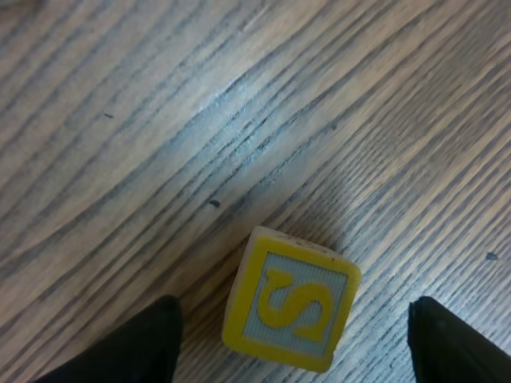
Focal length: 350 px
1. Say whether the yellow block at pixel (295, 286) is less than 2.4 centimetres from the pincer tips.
Yes.
